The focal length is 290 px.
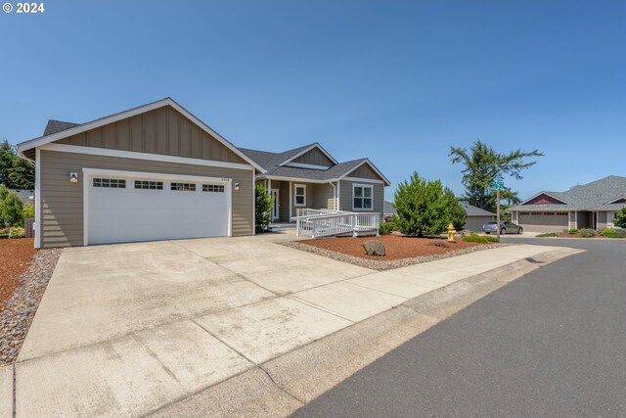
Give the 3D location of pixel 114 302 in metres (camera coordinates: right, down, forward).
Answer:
(-3.23, 1.53, 4.66)

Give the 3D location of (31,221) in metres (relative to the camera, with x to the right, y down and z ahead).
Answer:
(-11.94, 0.54, 12.15)

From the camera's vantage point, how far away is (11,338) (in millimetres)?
3418

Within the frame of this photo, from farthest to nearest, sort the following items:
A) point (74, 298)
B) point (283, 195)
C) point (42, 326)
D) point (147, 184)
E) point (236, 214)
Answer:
point (283, 195), point (236, 214), point (147, 184), point (74, 298), point (42, 326)

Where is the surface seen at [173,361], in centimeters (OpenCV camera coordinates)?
(-146, 160, 300)

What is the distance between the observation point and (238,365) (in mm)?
2959

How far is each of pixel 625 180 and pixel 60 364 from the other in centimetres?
5281

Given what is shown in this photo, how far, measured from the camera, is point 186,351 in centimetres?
321

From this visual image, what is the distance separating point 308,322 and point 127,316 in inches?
103

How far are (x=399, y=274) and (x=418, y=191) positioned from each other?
28.1 feet

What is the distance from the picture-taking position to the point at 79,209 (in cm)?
952

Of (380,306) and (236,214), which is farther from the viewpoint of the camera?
(236,214)

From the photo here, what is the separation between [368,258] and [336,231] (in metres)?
4.70

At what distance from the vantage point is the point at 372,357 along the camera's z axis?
322cm

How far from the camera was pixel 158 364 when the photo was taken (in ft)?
9.61

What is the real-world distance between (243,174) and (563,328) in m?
11.8

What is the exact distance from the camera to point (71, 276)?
239 inches

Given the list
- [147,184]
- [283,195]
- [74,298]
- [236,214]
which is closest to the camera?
[74,298]

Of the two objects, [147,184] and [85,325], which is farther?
[147,184]

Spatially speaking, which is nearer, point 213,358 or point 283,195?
point 213,358

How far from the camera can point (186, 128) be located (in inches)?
460

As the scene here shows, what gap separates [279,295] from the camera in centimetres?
529

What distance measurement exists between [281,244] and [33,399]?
28.1 ft
